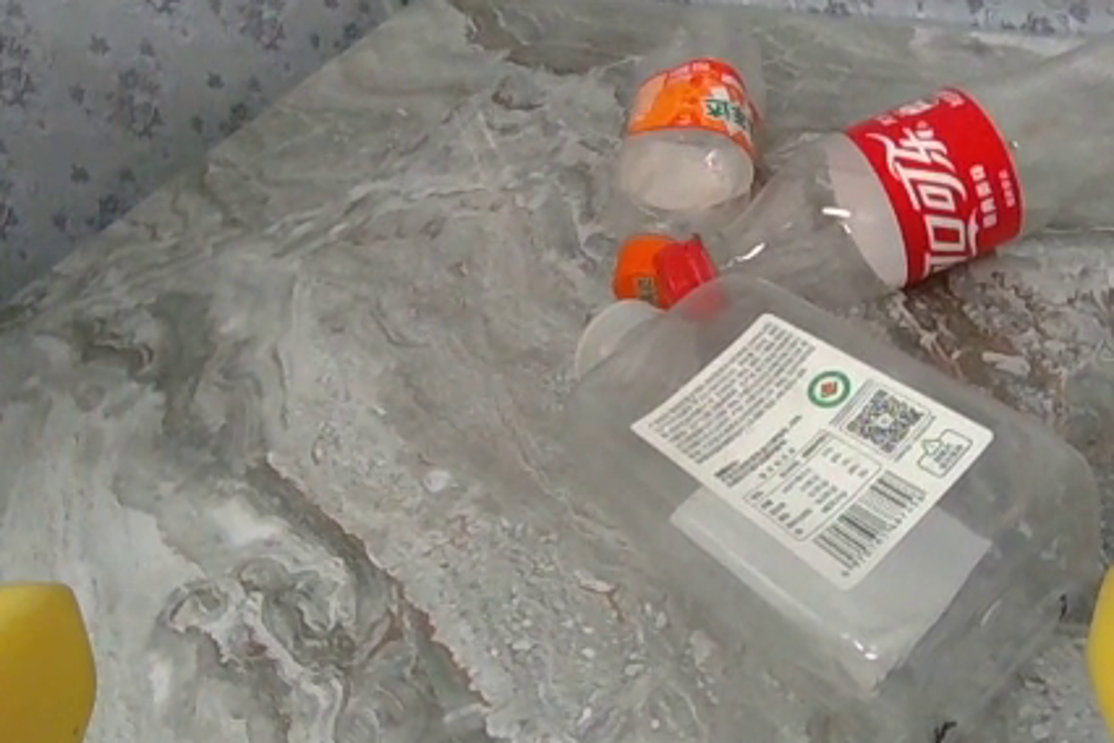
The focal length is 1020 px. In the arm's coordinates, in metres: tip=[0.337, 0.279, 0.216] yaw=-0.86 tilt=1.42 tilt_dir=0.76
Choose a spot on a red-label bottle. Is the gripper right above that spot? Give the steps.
Red-label bottle: at (916, 184)
Going straight down, the gripper lands: below the image
Error right in the image ≈ 0.082 m
Error up in the image ≈ 0.244 m
Image right, in the arm's axes = (cos(yaw), sin(yaw)) = (cos(-0.86), sin(-0.86)) = (0.652, -0.758)
Image up, in the arm's axes = (-sin(yaw), cos(yaw)) = (0.758, 0.652)
Move = error right × image right + error up × image up = 0.082 × (0.652, -0.758) + 0.244 × (0.758, 0.652) = (0.238, 0.097) m
New position = tip + move = (0.337, 0.279) + (0.238, 0.097) = (0.575, 0.376) m
Distance to move = √(0.238² + 0.097²) = 0.257 m
Lined up (within 0.02 m)? 0.257 ≥ 0.02, so no
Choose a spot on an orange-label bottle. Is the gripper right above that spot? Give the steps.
Orange-label bottle: at (686, 119)
Going straight down, the gripper lands: below the image
Error right in the image ≈ 0.009 m
Error up in the image ≈ 0.328 m
Image right, in the arm's axes = (cos(yaw), sin(yaw)) = (cos(-0.86), sin(-0.86)) = (0.652, -0.758)
Image up, in the arm's axes = (-sin(yaw), cos(yaw)) = (0.758, 0.652)
Move = error right × image right + error up × image up = 0.009 × (0.652, -0.758) + 0.328 × (0.758, 0.652) = (0.254, 0.207) m
New position = tip + move = (0.337, 0.279) + (0.254, 0.207) = (0.591, 0.486) m
Distance to move = √(0.254² + 0.207²) = 0.328 m
Lined up (within 0.02 m)? 0.328 ≥ 0.02, so no
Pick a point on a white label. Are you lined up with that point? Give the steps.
White label: at (838, 472)
Going straight down, the gripper lands: below the image
Error right in the image ≈ 0.030 m
Error up in the image ≈ 0.134 m
Image right, in the arm's axes = (cos(yaw), sin(yaw)) = (cos(-0.86), sin(-0.86)) = (0.652, -0.758)
Image up, in the arm's axes = (-sin(yaw), cos(yaw)) = (0.758, 0.652)
Move = error right × image right + error up × image up = 0.030 × (0.652, -0.758) + 0.134 × (0.758, 0.652) = (0.121, 0.065) m
New position = tip + move = (0.337, 0.279) + (0.121, 0.065) = (0.458, 0.344) m
Distance to move = √(0.121² + 0.065²) = 0.137 m
Lined up (within 0.02 m)? 0.137 ≥ 0.02, so no
